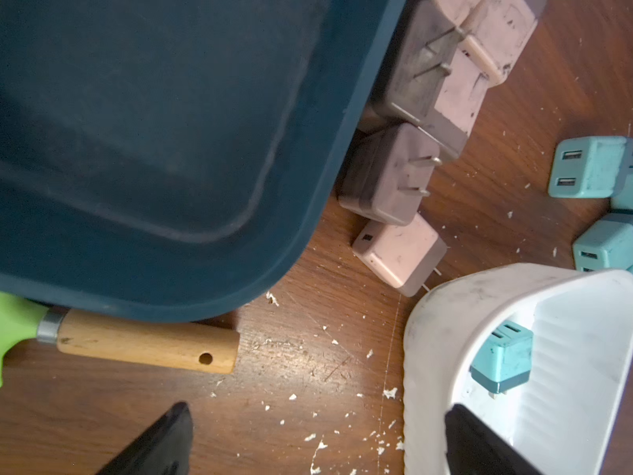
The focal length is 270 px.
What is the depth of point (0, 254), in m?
0.079
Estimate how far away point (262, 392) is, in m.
0.182
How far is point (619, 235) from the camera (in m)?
0.225
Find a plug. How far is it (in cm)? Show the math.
Position in the image: (501, 368)
Endpoints: (487, 390), (527, 328)
Span in pixels = √((527 − 487)² + (390 − 328)²) = 74 px
Real span ≈ 5.7 cm
Distance from the camera = focal length × real span ÷ span in pixels = 270 × 5.7 ÷ 74 = 20.8 cm
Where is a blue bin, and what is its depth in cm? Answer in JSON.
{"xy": [144, 131], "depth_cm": 12.6}
